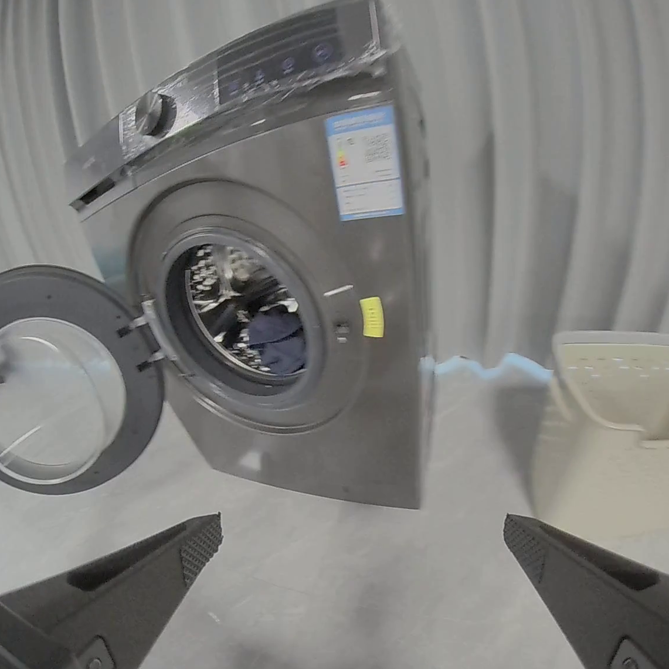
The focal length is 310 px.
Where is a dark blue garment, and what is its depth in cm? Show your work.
Pixel: (278, 329)
Edge pixels: (275, 309), (278, 375)
Size in pixels = √((278 − 275)² + (375 − 309)²) = 66 px
True size ≈ 13.9 cm
Depth = focal length × true size / size in pixels = 310 × 13.9 / 66 = 65.3 cm
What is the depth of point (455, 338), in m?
1.008
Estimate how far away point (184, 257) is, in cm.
45.7
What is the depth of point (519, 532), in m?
0.089
